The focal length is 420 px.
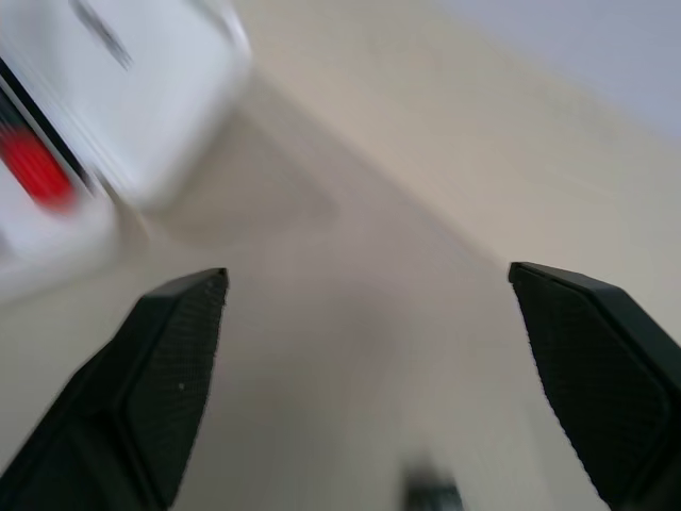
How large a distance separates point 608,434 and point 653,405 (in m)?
0.011

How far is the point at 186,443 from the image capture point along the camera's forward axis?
73 mm

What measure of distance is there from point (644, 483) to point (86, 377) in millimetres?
82

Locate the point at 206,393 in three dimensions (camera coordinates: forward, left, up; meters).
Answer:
(0.083, 0.025, -0.028)

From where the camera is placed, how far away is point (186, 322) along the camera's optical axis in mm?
75

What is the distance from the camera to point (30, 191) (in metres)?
0.183

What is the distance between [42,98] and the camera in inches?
8.27

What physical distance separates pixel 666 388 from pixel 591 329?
14mm

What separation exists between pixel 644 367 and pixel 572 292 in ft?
0.061

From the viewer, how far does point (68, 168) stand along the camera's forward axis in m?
0.197

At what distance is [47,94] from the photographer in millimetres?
209

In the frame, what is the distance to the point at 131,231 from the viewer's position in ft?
0.625

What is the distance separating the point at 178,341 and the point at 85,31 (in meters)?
0.202

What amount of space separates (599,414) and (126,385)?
74 mm

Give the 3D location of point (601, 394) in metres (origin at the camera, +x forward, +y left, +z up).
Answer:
(0.068, -0.044, -0.023)

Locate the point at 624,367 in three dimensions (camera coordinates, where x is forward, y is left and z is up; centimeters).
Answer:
(6.3, -4.4, -1.7)

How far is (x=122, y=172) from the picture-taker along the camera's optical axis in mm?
192

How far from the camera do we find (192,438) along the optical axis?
0.075 meters
